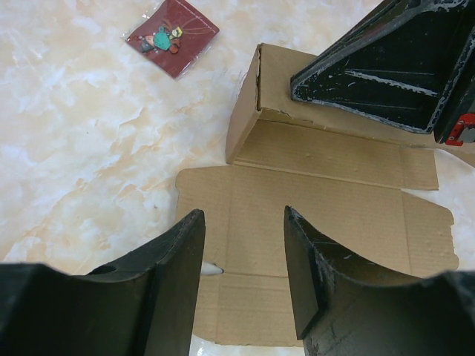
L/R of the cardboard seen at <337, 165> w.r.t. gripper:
Right
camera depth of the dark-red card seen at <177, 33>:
11 inches
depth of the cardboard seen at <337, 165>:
11 inches
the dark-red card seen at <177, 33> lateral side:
Left
